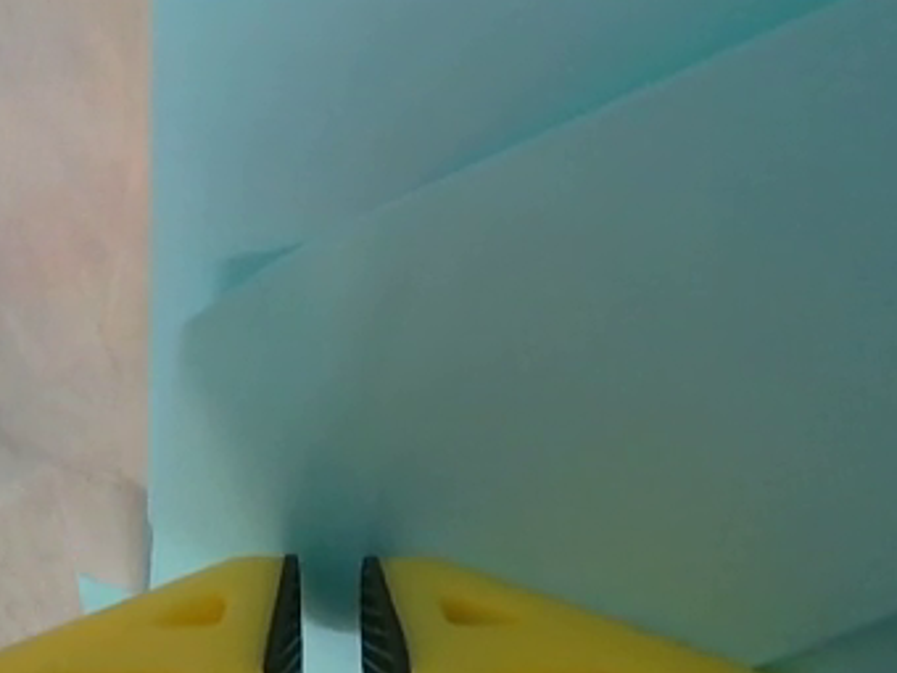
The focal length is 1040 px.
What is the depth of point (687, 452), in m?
0.065
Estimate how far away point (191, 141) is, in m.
0.089
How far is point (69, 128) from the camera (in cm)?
10.0
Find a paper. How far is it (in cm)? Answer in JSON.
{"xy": [787, 347], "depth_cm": 5.9}
